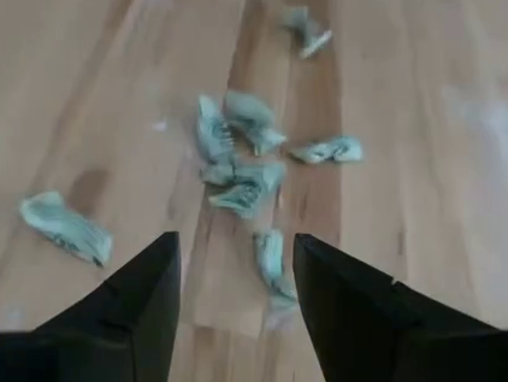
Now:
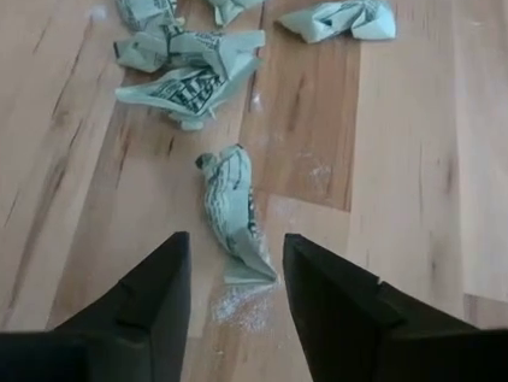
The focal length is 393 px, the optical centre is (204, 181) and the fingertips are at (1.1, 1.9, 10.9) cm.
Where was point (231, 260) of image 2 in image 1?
[274, 292]
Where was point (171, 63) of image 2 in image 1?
[233, 181]
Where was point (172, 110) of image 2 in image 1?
[236, 208]
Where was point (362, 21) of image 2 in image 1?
[341, 152]
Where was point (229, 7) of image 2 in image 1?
[263, 146]
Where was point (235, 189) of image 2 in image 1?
[274, 252]
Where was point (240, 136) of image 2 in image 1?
[272, 222]
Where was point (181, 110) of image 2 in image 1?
[240, 208]
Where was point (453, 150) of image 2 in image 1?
[402, 227]
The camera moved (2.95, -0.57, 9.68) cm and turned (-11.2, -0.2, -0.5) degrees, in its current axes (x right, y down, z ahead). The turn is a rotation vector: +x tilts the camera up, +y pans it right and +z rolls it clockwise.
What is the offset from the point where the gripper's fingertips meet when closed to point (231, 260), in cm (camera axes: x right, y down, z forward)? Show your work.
Same point in image 1: (274, 292)
Lens distortion: small
Corrected for the turn = (274, 292) rotated by (11.2, 0.2, 0.5) degrees = (272, 213)
Disparity in y = 213 − 260 = -47 px
Pixels from centre = 213 − 181 = 32 px
Depth = (focal length × move down − pixels from centre × move ahead) / disparity = (393 × (-0.57) − 32 × 9.68) / (-47) = (-224.01 − 309.76) / (-47) = -533.77 / (-47) = 11.4 cm
Right of the camera = (x − centre x) × depth / focal length = (231 − 204) × 11.4 / 393 = 0.8 cm
Down from the camera = (y − centre y) × depth / focal length = (260 − 181) × 11.4 / 393 = 2.3 cm
From the fingertips = (right, down, depth) − fingertips = (0.8, 2.3, 11.4) − (1.1, 1.9, 10.9) = (-0.3, 0.4, 0.5) cm
Between the fingers? yes
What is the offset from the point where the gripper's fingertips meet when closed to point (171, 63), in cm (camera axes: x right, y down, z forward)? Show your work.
Same point in image 1: (233, 181)
Lens distortion: small
Corrected for the turn = (233, 181) rotated by (11.2, 0.2, 0.5) degrees = (235, 103)
Disparity in x = 235 − 171 = 64 px
Pixels from centre = 235 − 204 = 31 px
Depth = (focal length × move right − pixels from centre × move ahead) / disparity = (393 × 2.95 − 31 × 9.68) / 64 = (1159.35 − 300.08) / 64 = 859.27 / 64 = 13.4 cm
Right of the camera = (x − centre x) × depth / focal length = (171 − 204) × 13.4 / 393 = -1.1 cm
Down from the camera = (y − centre y) × depth / focal length = (63 − 181) × 13.4 / 393 = -4.0 cm
From the fingertips = (right, down, depth) − fingertips = (-1.1, -4.0, 13.4) − (1.1, 1.9, 10.9) = (-2.2, -5.9, 2.5) cm
Between the fingers? no
